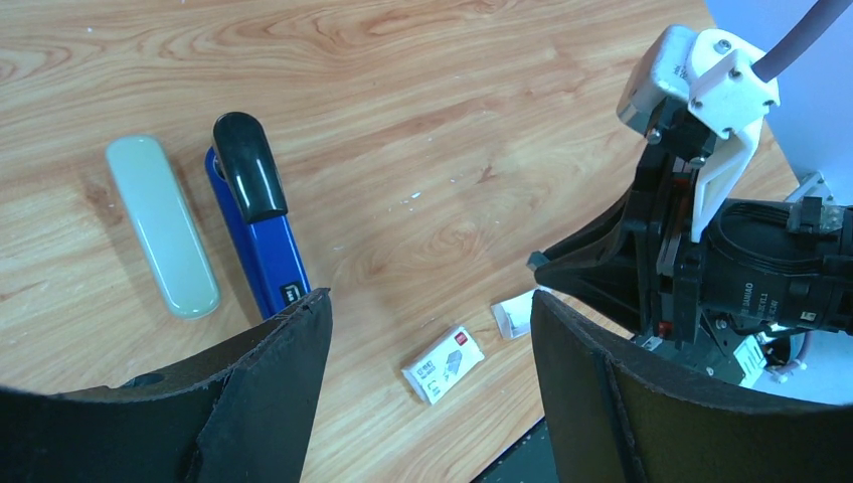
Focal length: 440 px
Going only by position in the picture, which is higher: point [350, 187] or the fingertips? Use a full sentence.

Point [350, 187] is higher in the picture.

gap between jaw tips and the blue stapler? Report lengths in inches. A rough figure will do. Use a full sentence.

The separation between the fingertips and the blue stapler measures 6 in.

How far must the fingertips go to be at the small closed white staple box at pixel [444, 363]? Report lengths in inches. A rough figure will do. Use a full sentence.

The straight-line distance between the gripper tips and the small closed white staple box is 7 in.

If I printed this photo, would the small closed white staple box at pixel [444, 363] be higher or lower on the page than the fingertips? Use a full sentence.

The small closed white staple box at pixel [444, 363] is lower in the photo.

